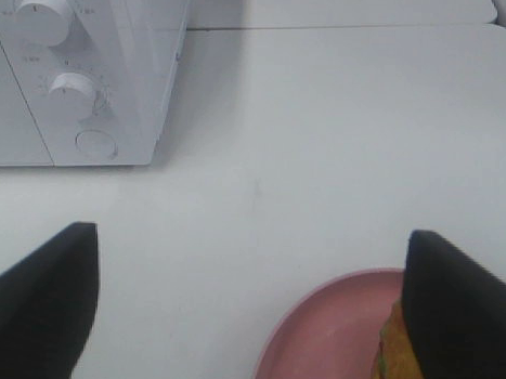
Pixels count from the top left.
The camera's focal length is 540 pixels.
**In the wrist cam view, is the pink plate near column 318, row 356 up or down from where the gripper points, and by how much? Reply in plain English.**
In the gripper's frame, the pink plate near column 318, row 356 sits relative to its pointing line, up or down, at 211 millimeters down.

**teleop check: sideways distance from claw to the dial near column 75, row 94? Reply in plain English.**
The TCP must translate sideways to align with the dial near column 75, row 94, by 136 millimeters left.

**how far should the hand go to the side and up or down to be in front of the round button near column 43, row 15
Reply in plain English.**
For a straight-on approach to the round button near column 43, row 15, shift the end effector 141 millimeters left and 7 millimeters up.

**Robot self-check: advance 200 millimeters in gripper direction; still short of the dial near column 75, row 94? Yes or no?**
Yes

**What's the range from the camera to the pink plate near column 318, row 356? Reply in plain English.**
The distance between the lens and the pink plate near column 318, row 356 is 374 millimeters.

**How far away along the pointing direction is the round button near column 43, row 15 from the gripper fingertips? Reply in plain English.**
Along where the gripper points, the separation between its tips and the round button near column 43, row 15 is 280 millimeters.

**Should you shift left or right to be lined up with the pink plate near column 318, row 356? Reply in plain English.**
To grasp the pink plate near column 318, row 356, the jaws have to slide right.

